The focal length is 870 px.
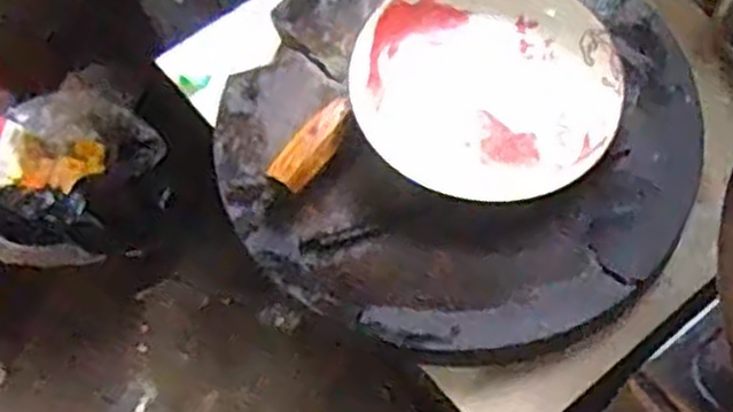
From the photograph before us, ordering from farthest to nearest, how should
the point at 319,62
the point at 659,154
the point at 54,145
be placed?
the point at 54,145, the point at 319,62, the point at 659,154

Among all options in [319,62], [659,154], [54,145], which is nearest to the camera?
[659,154]

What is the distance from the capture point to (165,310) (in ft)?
4.922

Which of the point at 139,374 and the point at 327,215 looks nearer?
the point at 327,215

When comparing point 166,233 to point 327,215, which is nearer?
point 327,215

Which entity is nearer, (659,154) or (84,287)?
(659,154)

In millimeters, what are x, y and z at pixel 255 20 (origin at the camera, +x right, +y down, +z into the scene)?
(-93, -162, 807)

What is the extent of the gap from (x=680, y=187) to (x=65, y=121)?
1014 millimetres

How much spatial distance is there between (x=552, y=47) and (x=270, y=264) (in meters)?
0.271

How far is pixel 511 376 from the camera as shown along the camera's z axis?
2.049ft

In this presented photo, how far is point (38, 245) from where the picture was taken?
138.3cm

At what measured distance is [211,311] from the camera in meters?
1.523

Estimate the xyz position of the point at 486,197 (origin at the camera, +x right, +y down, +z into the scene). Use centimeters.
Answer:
(8.7, -0.6, 62.2)

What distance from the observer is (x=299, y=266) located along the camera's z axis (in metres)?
0.647

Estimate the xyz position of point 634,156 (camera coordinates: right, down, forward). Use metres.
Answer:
(0.203, -0.038, 0.640)

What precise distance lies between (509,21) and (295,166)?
20.5 cm

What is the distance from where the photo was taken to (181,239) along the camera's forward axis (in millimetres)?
1463

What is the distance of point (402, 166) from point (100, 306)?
3.133 ft

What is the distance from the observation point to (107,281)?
4.729 feet

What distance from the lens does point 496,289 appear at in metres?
0.610

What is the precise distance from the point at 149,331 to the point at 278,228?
907 millimetres

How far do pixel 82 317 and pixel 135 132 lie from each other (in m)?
0.307

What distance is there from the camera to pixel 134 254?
1.441 m
